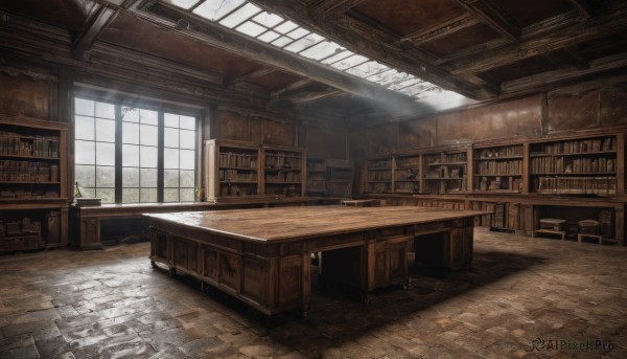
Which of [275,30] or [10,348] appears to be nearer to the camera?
[10,348]

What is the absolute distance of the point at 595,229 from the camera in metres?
6.34

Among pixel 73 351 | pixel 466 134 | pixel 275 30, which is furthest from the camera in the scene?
pixel 466 134

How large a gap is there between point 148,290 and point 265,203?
479cm

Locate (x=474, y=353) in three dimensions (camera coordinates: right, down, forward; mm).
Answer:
(1022, 1098, 2184)

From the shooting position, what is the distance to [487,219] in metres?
7.97

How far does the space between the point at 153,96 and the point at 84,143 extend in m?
1.55

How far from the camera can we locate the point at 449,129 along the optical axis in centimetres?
892

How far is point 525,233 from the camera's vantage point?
23.5 feet

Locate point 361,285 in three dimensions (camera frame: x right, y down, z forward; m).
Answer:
(0.44, 0.97, 3.16)

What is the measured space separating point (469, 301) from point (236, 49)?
449cm

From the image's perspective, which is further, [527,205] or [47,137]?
[527,205]

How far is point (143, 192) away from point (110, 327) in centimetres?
514

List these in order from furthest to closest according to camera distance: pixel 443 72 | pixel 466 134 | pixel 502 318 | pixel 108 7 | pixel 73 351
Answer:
pixel 466 134, pixel 443 72, pixel 108 7, pixel 502 318, pixel 73 351

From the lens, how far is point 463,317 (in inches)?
109

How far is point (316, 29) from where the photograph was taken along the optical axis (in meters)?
4.45

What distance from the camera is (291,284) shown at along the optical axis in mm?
2662

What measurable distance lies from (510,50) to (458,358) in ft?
16.6

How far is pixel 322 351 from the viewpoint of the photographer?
2211mm

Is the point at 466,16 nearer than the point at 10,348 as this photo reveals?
No

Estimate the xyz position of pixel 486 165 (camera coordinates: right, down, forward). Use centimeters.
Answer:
(405, -32, 808)

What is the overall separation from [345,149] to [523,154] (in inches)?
200

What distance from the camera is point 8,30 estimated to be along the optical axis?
5.11 meters
